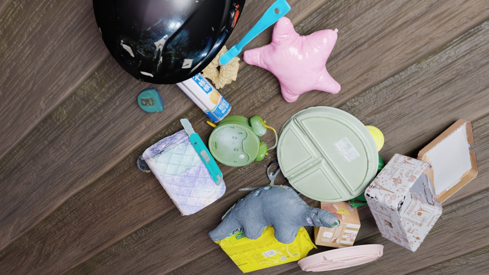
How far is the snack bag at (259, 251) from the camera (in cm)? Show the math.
Edges: (226, 253), (309, 234)
Actual size: about 23.0 cm
Apparent size = sqrt((309 - 226)^2 + (253 - 234)^2) = 85 px
Focal length: about 350 px
Depth = focal length * actual size / apparent size = 350 * 23.0 / 85 = 94.7 cm
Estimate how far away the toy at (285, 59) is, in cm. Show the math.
Edges: (243, 53), (331, 53)
Actual size: about 17.0 cm
Apparent size = 331 - 243 = 88 px
Depth = focal length * actual size / apparent size = 350 * 17.0 / 88 = 67.6 cm
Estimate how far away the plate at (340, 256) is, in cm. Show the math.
Edges: (299, 265), (383, 250)
Actual size: about 22.8 cm
Apparent size = sqrt((383 - 299)^2 + (265 - 250)^2) = 85 px
Depth = focal length * actual size / apparent size = 350 * 22.8 / 85 = 93.9 cm
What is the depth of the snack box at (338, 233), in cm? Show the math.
Edges: (313, 227), (360, 227)
Actual size: about 12.0 cm
Apparent size = 360 - 313 = 47 px
Depth = focal length * actual size / apparent size = 350 * 12.0 / 47 = 89.4 cm
